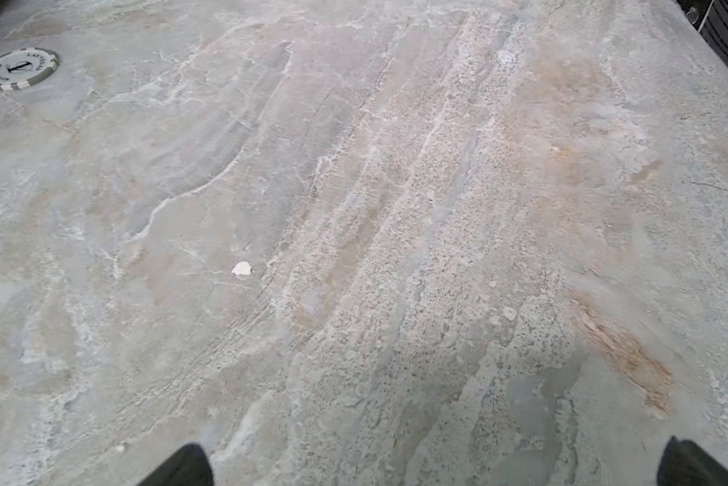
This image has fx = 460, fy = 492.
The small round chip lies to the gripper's left.
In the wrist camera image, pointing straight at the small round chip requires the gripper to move up.
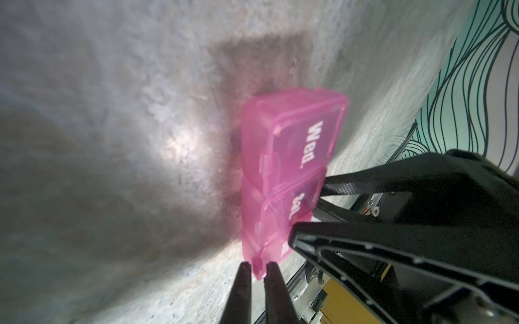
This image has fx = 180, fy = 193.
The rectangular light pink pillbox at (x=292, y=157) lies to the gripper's right.
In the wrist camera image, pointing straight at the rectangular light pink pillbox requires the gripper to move up.
